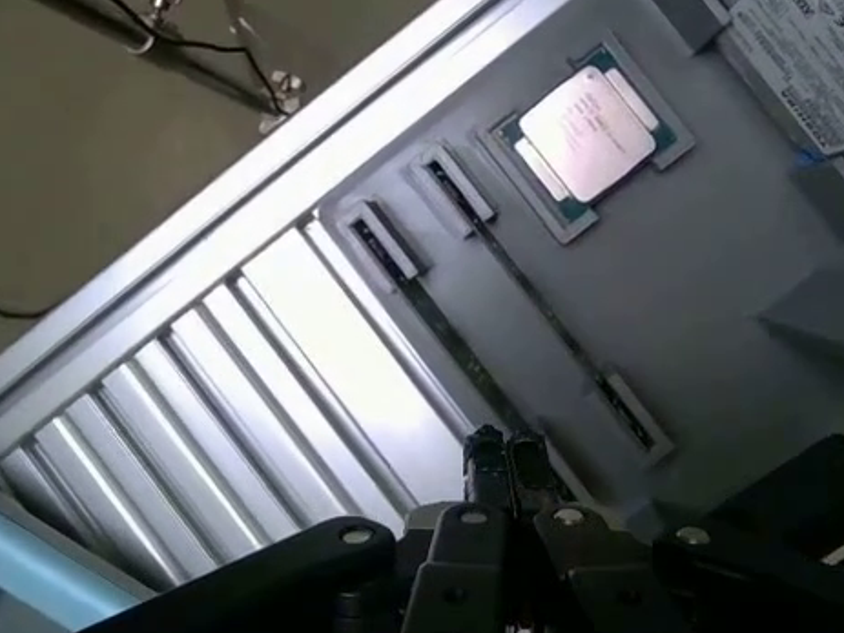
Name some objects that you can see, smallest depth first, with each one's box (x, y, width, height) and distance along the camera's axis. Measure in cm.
- grey plastic holder: [605, 372, 69, 95]; 26.4 cm
- grey plastic holder: [408, 144, 88, 95]; 27.0 cm
- grey plastic holder: [341, 201, 82, 93]; 27.2 cm

